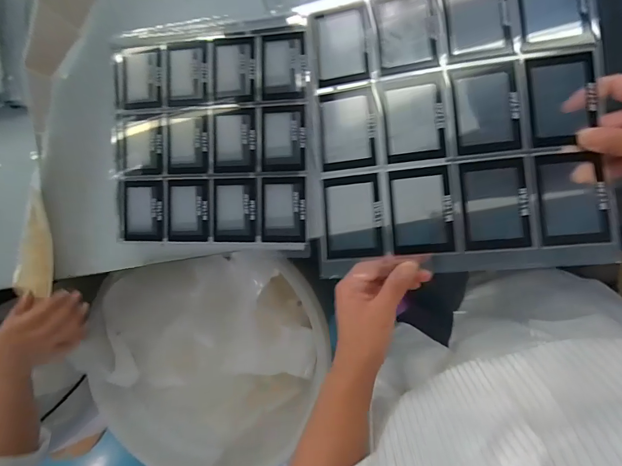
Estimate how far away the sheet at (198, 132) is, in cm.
50.1
